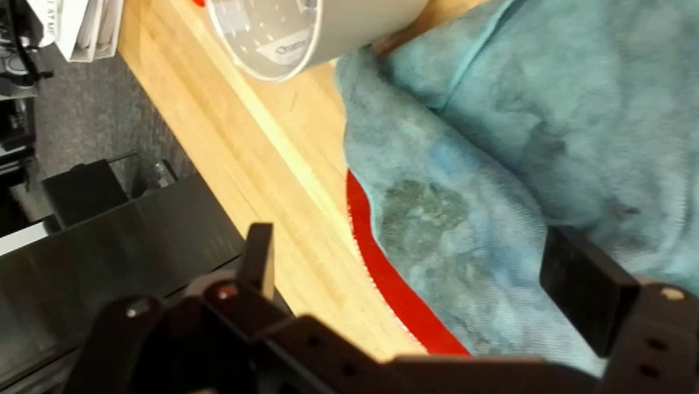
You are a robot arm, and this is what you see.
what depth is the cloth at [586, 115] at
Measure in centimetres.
27 cm
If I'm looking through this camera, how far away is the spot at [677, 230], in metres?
0.25 m
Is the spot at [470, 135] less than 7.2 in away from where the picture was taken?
no
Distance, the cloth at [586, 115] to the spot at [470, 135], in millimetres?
76 mm
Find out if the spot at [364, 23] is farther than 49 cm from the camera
no
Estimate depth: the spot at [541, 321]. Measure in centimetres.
29 cm
